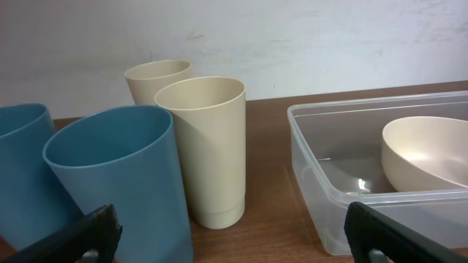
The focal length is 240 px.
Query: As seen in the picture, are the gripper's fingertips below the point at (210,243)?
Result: No
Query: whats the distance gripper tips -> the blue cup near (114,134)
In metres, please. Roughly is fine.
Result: Roughly 0.19 m
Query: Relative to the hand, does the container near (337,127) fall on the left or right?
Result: Right
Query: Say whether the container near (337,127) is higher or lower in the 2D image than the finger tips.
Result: Higher
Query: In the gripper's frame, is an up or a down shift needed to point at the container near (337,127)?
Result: Down
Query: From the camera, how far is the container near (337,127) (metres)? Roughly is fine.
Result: Roughly 0.36 m
